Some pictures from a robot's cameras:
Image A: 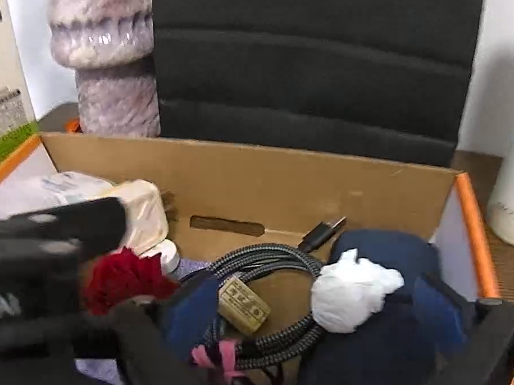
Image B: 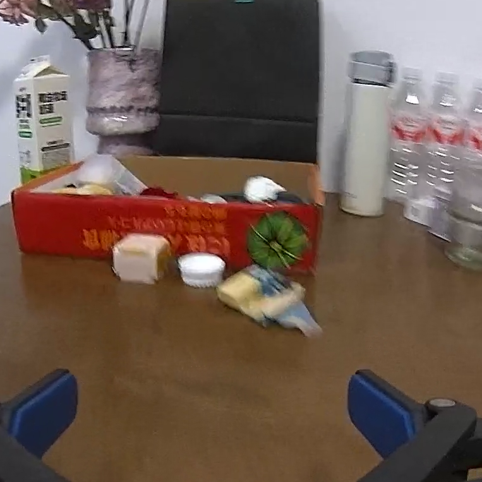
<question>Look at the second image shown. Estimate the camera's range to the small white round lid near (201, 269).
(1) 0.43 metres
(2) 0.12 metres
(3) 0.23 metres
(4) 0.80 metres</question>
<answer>(1) 0.43 metres</answer>
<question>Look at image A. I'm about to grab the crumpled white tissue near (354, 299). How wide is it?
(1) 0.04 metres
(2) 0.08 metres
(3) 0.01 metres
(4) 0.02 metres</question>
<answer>(1) 0.04 metres</answer>
